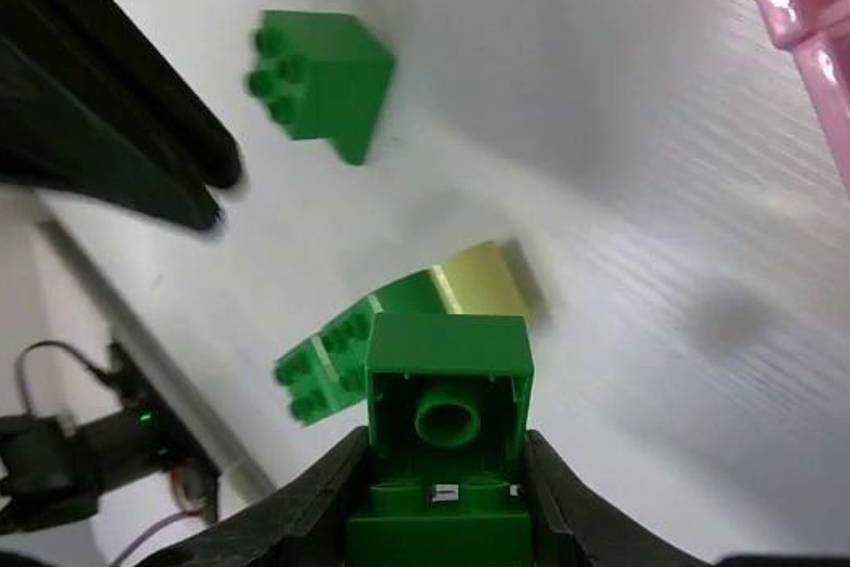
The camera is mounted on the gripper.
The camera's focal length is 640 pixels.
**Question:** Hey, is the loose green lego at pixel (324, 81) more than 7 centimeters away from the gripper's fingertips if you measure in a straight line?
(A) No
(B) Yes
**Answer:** B

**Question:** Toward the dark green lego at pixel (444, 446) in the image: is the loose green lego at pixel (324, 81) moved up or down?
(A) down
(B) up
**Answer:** A

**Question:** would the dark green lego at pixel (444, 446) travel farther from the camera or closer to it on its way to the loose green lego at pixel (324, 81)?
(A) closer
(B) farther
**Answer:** B

